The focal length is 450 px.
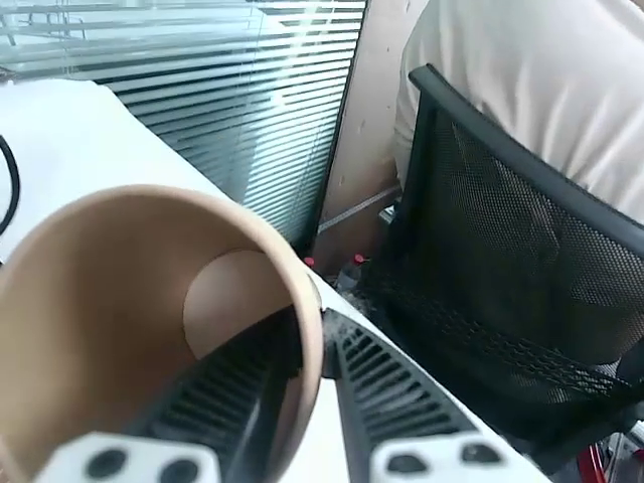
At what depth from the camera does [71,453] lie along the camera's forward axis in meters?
0.075

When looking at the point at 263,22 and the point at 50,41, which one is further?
the point at 263,22

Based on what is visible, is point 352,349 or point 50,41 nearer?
point 352,349

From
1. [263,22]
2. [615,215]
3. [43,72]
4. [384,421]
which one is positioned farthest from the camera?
[263,22]

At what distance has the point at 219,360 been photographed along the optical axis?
107 millimetres

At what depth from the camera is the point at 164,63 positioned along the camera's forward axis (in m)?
0.743

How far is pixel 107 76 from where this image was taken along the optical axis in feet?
2.216

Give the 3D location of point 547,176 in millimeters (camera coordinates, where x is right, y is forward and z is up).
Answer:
(209, 441, 63)

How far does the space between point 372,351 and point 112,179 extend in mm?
447

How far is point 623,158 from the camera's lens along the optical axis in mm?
434

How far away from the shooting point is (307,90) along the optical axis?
1.009 meters

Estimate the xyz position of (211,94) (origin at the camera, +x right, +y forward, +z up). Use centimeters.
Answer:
(-22.4, 84.8, 27.6)

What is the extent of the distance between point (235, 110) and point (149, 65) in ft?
0.703

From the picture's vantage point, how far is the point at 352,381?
0.101 m

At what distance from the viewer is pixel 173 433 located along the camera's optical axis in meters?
0.086

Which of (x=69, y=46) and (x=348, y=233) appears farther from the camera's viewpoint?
(x=348, y=233)

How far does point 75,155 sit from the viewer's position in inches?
19.14

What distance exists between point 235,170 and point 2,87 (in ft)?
1.724

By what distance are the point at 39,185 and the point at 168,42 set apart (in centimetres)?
39.0

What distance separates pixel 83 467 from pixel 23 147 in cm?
50.5

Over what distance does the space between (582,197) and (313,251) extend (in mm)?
1005

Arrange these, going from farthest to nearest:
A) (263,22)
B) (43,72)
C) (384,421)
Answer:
(263,22)
(43,72)
(384,421)

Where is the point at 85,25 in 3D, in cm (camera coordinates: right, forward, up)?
(-34.0, 62.5, 29.8)
